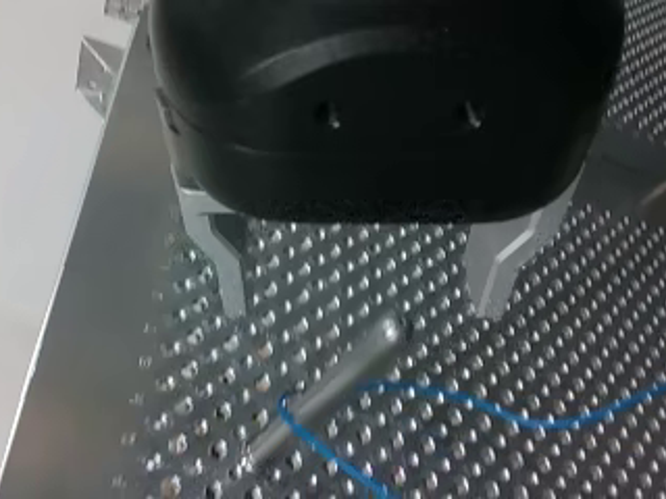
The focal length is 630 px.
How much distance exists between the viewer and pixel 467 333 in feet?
1.367

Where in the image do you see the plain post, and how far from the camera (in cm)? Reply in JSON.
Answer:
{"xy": [327, 396], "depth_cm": 23.9}

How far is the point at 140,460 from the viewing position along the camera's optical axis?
294mm

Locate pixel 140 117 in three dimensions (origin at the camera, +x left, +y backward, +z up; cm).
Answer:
(12.2, -40.1, 8.4)

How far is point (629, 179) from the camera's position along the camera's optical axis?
0.586m

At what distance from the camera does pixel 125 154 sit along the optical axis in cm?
38.2

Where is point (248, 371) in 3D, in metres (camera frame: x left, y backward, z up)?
(0.046, -0.340, -0.066)

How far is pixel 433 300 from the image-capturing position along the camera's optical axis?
418 millimetres

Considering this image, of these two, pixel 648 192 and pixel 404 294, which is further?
pixel 648 192

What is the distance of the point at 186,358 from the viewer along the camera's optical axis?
329 millimetres

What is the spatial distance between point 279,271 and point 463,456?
0.152 metres

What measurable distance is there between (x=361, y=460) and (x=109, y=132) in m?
0.244

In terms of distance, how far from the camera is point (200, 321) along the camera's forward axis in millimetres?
344

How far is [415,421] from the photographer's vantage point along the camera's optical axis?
36.5 cm

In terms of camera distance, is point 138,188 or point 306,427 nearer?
point 306,427

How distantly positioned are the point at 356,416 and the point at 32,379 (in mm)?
169

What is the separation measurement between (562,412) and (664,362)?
118 mm
